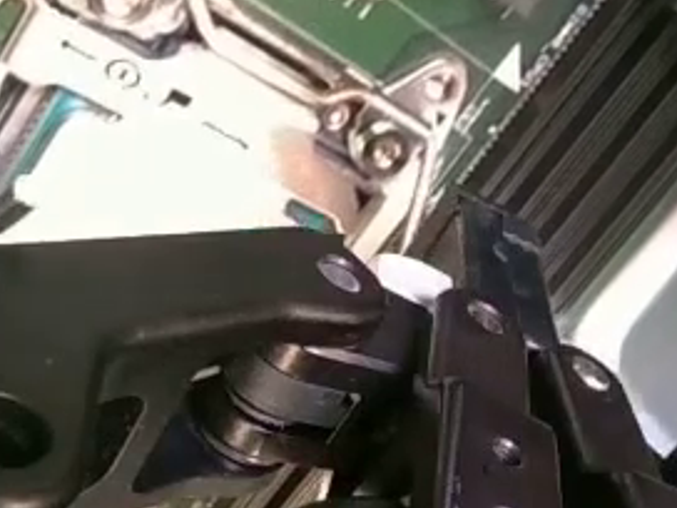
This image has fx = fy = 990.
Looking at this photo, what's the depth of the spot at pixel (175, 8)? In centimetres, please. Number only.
13.3
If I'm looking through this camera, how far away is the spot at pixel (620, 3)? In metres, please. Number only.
0.157
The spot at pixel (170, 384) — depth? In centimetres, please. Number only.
9.5
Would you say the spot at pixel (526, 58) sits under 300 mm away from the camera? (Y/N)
Y
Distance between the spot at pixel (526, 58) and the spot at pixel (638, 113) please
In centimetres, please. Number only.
2.4
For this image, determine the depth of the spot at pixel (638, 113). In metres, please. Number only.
0.168
